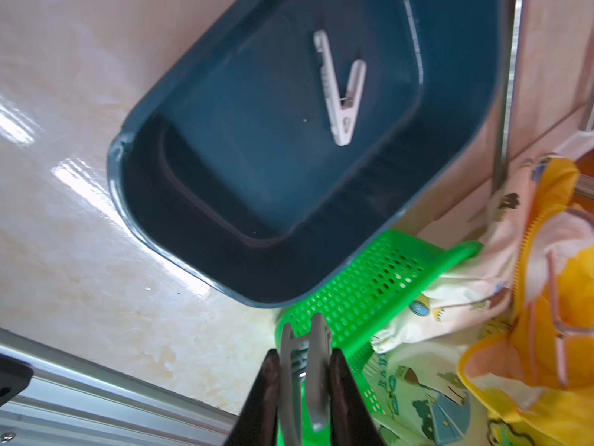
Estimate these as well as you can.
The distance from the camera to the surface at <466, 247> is 0.21 metres.
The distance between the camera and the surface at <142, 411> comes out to 0.29 metres.
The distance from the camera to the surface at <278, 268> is 0.22 metres.
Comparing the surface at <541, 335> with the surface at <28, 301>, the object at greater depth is the surface at <541, 335>.
